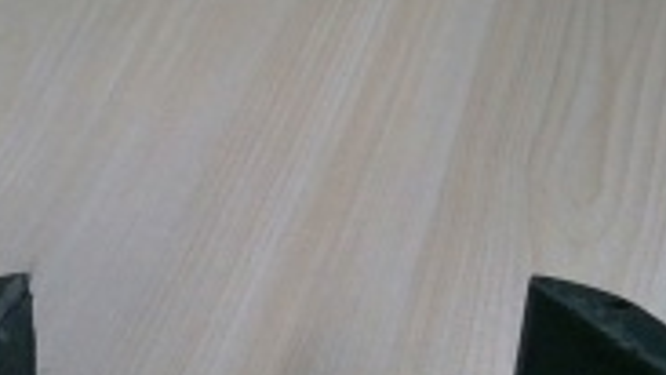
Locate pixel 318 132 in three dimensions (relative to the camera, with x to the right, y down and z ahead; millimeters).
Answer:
(-5, -14, 219)

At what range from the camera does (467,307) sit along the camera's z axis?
0.192m

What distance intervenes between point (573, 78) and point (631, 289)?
2.84 inches

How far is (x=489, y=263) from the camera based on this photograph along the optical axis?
0.202 meters

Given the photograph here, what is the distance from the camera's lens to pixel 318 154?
0.702ft

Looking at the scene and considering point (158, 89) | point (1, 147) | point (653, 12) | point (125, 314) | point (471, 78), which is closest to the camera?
point (125, 314)

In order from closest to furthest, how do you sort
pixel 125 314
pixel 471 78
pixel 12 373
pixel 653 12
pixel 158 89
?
pixel 12 373 → pixel 125 314 → pixel 158 89 → pixel 471 78 → pixel 653 12

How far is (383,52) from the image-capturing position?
0.797 feet

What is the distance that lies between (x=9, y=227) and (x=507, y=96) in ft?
0.469

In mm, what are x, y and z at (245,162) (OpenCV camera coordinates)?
(-23, -6, 208)

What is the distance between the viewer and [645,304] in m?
0.202

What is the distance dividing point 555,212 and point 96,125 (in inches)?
4.80

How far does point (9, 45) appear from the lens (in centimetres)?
22.1

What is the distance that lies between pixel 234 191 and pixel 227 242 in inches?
0.62

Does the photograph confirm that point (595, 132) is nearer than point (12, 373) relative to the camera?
No

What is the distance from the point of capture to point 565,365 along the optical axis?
0.311 ft

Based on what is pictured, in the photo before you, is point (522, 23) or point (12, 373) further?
point (522, 23)

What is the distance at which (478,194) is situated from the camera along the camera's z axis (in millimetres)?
215

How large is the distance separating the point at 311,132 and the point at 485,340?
7.2 centimetres

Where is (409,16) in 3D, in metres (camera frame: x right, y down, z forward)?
(0.022, -0.051, 0.255)

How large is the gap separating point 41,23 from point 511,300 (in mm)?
152

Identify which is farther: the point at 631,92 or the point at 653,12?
the point at 653,12

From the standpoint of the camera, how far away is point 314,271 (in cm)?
19.1
